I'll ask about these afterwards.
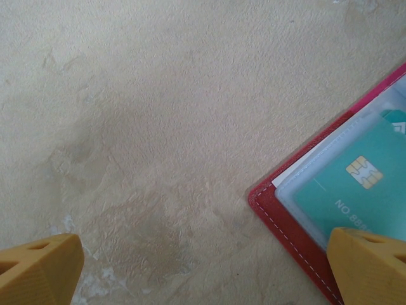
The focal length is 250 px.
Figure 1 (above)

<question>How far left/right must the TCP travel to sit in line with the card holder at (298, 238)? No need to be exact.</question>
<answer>My estimate is 4 centimetres to the right.</answer>
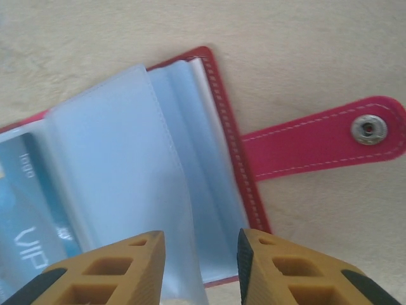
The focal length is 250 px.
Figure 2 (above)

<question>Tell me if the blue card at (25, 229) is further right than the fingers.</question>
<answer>no</answer>
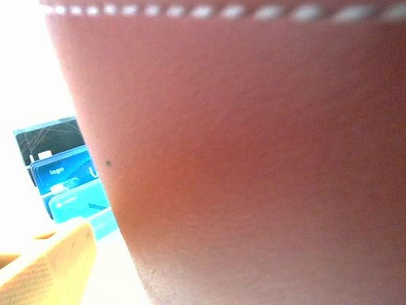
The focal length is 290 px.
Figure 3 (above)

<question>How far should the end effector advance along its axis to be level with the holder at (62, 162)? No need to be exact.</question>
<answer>17 centimetres along the approach axis.</answer>
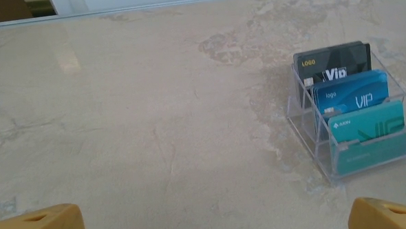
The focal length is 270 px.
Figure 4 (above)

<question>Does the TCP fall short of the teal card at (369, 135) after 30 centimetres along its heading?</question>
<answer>no</answer>
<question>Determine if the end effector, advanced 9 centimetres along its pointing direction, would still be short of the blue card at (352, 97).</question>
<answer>yes</answer>
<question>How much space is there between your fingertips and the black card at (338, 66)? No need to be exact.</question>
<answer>About 26 centimetres.</answer>
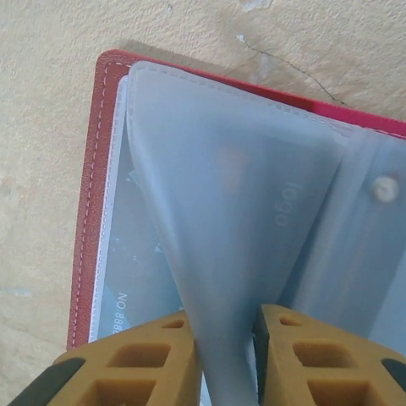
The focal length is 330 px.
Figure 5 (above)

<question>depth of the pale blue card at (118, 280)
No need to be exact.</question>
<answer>It's about 11 centimetres away.</answer>
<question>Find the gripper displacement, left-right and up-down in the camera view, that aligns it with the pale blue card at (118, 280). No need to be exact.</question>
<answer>Move 4 centimetres to the left and 0 centimetres up.</answer>
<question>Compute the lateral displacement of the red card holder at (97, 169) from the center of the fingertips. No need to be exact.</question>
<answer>4 centimetres to the left, roughly.</answer>
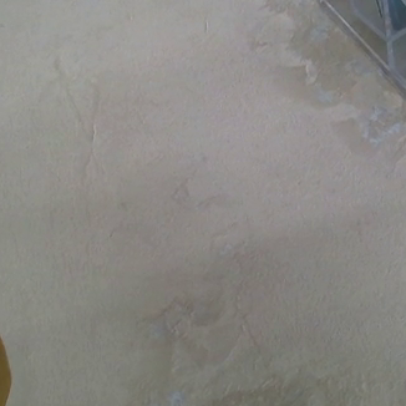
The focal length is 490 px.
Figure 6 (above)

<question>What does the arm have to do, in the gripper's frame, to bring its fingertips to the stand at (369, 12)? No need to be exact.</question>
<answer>The fingertips need to go 6 centimetres to the right, 4 centimetres up and 17 centimetres forward.</answer>
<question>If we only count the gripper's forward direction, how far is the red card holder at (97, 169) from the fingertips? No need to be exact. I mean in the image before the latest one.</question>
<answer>3 centimetres from the fingertips.</answer>
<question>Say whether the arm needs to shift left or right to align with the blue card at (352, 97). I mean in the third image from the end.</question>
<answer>Confirmed: right.</answer>
